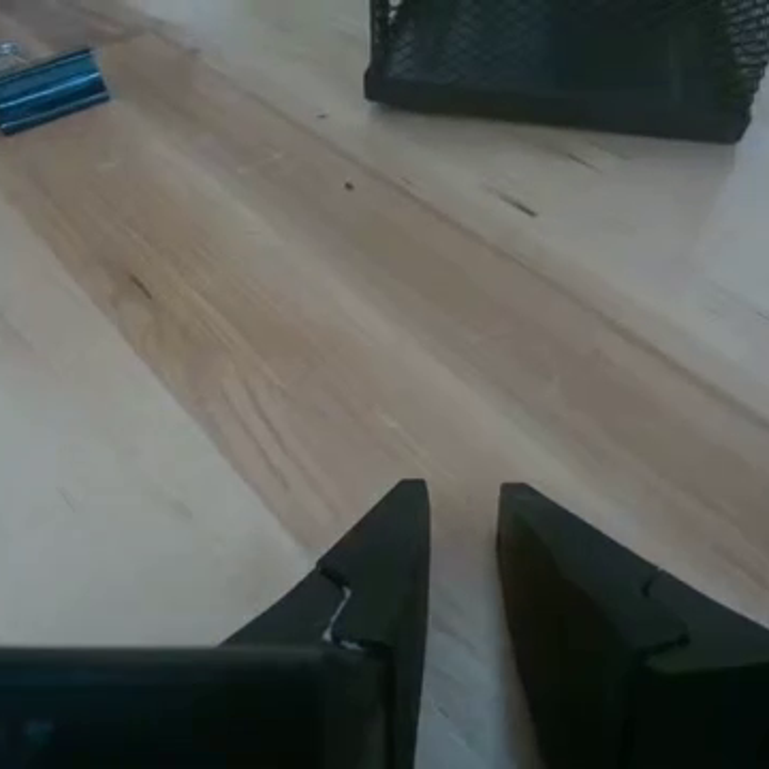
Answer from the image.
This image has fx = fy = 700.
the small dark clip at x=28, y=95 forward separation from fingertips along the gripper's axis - 11.9 centimeters
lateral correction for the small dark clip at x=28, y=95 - left
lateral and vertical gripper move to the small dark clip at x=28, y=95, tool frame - 11.8 centimeters left / 6.4 centimeters up
